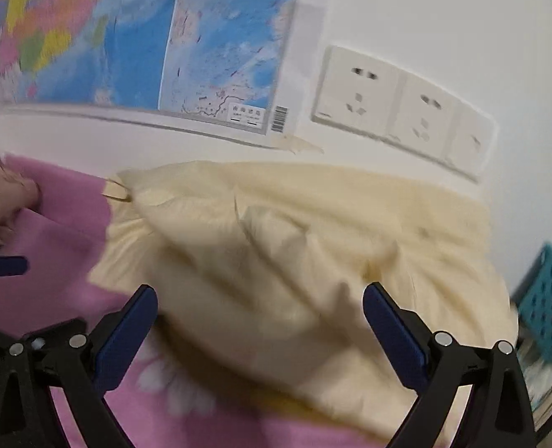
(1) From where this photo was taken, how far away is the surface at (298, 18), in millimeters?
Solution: 209 mm
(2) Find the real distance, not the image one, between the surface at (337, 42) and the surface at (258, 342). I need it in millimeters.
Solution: 290 mm
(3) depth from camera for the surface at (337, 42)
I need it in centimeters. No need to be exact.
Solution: 22 cm
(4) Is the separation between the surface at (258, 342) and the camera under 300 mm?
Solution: yes
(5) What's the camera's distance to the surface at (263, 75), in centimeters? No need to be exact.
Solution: 25 cm
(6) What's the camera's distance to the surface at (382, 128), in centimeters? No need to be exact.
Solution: 26 cm
